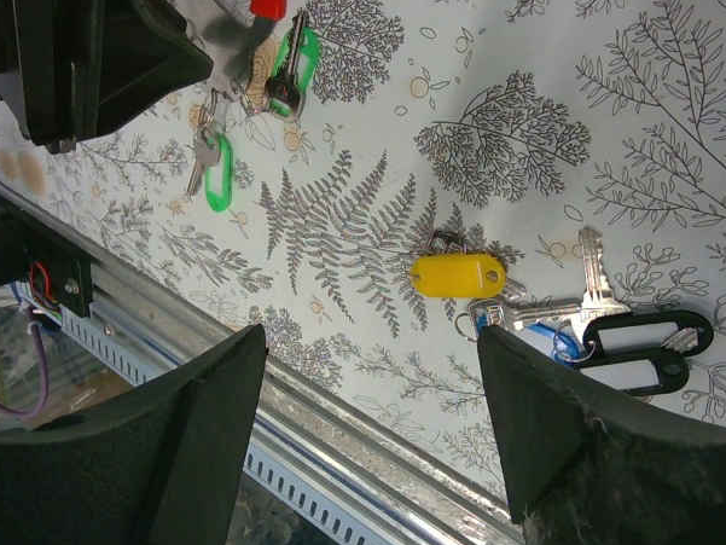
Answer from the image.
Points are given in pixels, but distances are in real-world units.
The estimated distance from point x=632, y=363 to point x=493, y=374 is 10.1 centimeters.
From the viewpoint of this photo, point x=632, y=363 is 19.7 centimeters away.
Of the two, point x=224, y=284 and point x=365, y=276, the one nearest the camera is point x=365, y=276.
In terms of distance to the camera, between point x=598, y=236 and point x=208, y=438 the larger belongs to point x=598, y=236.
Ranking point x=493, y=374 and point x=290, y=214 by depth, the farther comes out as point x=290, y=214.
